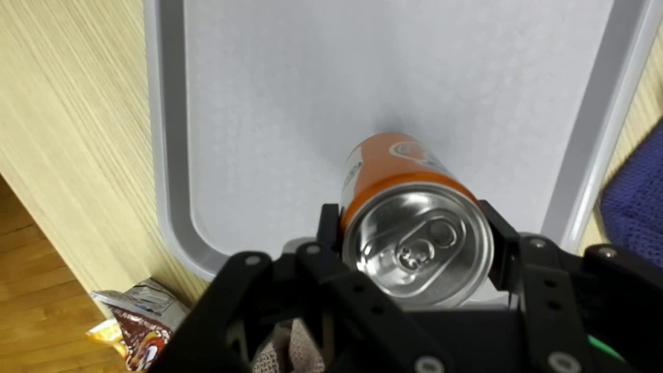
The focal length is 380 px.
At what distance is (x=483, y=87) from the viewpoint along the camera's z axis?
0.796 ft

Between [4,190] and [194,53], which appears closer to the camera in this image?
[194,53]

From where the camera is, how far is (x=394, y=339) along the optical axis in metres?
0.075

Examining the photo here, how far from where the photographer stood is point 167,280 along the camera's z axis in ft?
1.118

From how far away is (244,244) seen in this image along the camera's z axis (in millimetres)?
311

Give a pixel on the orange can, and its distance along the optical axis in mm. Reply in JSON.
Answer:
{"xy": [396, 157], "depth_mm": 163}

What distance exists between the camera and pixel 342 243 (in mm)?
143

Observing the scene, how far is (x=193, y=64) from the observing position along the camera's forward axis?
270 mm

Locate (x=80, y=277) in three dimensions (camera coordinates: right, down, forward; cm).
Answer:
(-24.0, 9.0, 35.6)

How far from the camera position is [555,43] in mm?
228

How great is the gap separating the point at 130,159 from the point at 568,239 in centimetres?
33.0

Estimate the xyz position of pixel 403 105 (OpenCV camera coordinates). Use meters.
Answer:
(0.046, -0.051, 0.255)

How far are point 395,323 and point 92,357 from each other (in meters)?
1.797

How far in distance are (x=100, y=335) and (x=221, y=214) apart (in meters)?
0.164

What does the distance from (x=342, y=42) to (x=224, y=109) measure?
9.8 cm

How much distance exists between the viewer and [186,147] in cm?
29.1

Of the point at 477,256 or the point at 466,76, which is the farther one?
the point at 466,76

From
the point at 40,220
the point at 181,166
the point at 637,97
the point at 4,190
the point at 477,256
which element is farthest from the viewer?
the point at 4,190
